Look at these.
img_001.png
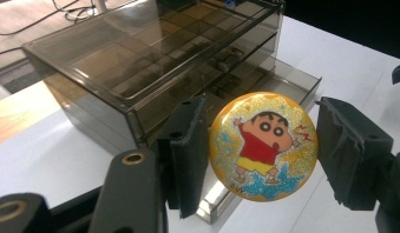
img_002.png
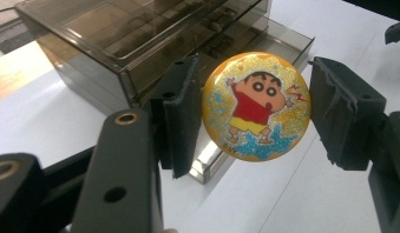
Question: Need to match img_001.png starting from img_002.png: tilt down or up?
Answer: up

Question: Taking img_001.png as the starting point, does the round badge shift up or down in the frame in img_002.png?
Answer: up

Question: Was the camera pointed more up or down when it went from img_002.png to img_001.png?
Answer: up

